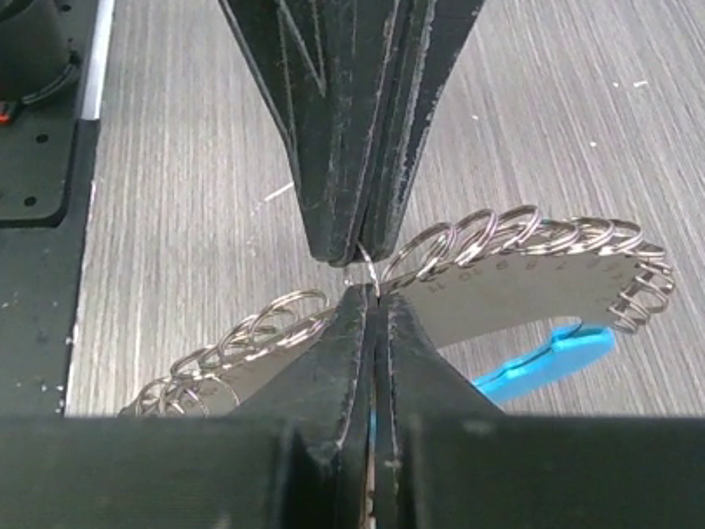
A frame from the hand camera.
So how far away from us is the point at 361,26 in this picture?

About 4.7 in.

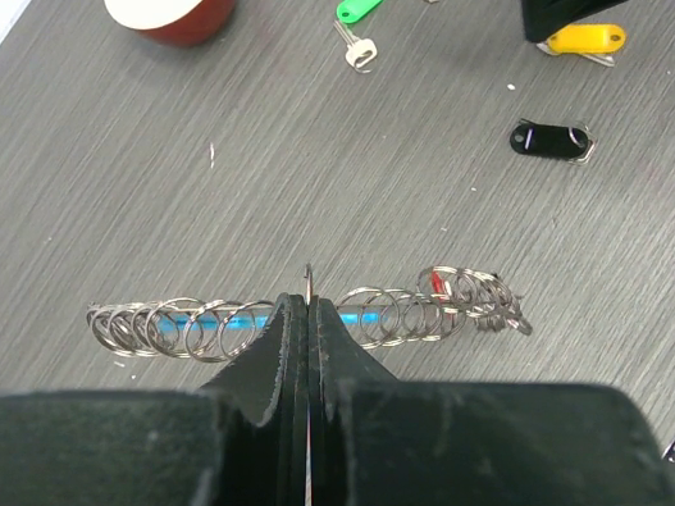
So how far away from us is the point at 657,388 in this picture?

About 11.6 in.

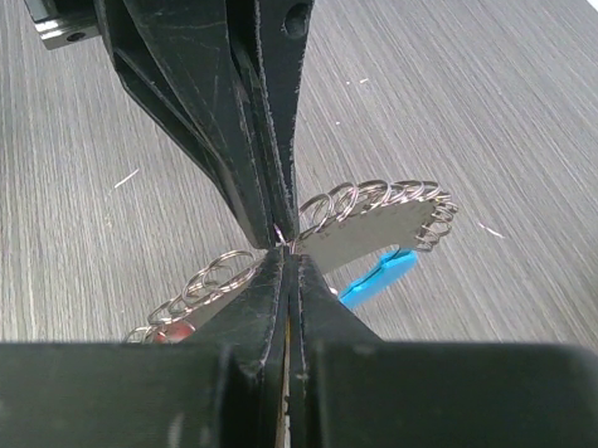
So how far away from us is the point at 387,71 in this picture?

About 19.2 in.

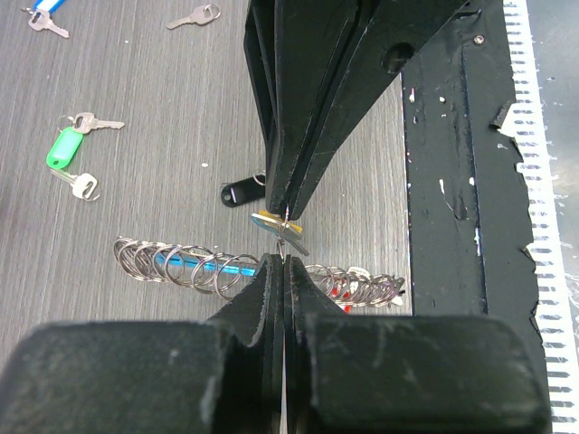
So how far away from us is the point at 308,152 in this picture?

About 5.0 in.

